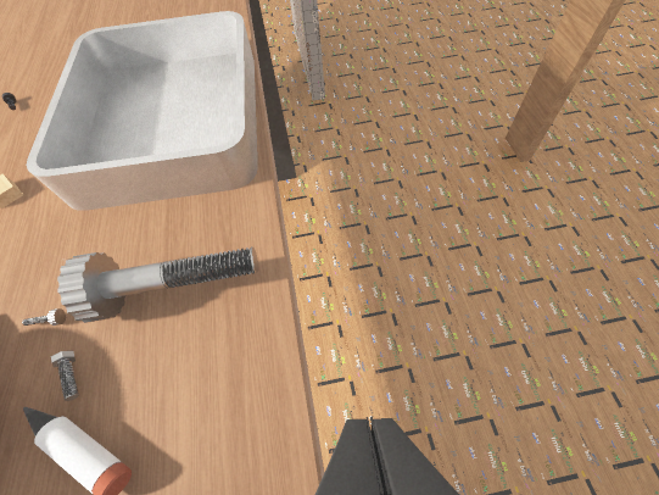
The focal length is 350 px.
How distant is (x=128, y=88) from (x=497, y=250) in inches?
45.96

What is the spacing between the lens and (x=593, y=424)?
3.005 ft

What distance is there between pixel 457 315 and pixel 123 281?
1.045m

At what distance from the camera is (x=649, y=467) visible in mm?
857

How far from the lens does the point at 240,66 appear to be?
339 mm

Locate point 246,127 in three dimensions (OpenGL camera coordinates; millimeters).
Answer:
(-70, 102, -303)

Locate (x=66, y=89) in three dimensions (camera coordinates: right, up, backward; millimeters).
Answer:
(-251, 150, -343)

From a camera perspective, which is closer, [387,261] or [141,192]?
[141,192]

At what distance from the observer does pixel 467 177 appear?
1.394 meters

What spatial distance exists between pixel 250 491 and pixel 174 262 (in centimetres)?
15.4

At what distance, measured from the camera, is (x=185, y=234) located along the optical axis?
0.296 metres

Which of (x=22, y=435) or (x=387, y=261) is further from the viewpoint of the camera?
(x=387, y=261)

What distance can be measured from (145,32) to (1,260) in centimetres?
27.5

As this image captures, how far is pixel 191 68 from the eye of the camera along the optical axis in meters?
0.414

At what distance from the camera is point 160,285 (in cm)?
24.2

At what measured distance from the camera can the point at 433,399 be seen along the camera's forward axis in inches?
38.48
